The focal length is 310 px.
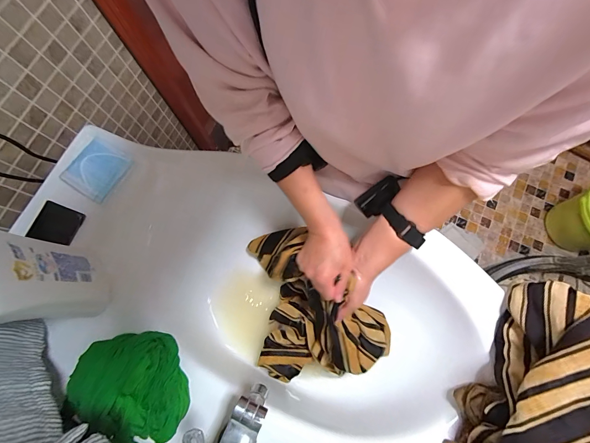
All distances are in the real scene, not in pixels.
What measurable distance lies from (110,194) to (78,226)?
0.247 feet

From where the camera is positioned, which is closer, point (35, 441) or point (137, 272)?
point (35, 441)

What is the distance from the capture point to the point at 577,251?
145.1cm

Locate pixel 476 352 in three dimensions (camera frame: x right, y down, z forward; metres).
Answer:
(0.294, 0.211, 0.488)

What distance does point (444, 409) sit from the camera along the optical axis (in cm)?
48.6

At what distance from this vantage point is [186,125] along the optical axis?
112.2 cm

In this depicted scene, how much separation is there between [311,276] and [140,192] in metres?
0.345

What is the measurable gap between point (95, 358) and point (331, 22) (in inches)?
19.96

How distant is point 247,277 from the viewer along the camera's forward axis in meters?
0.627

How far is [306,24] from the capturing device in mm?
239

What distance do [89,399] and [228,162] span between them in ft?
1.338

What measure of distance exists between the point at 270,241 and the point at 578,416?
1.588ft

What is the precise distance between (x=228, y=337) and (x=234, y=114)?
1.371 feet

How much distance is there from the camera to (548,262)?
4.410 feet

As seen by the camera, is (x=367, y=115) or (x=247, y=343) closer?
(x=367, y=115)

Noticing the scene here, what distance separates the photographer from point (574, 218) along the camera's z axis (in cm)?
135.1

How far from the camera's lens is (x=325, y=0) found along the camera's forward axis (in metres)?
0.217

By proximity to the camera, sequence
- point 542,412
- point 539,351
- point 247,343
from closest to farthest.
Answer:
1. point 542,412
2. point 539,351
3. point 247,343

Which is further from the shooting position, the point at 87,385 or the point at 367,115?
the point at 87,385

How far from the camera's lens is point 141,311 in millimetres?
526

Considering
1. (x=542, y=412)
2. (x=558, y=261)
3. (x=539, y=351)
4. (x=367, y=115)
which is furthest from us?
(x=558, y=261)

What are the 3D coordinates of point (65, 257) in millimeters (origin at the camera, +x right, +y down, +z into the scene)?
(-321, 50, 441)

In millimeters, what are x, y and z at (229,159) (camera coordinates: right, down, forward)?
(-121, -115, 573)
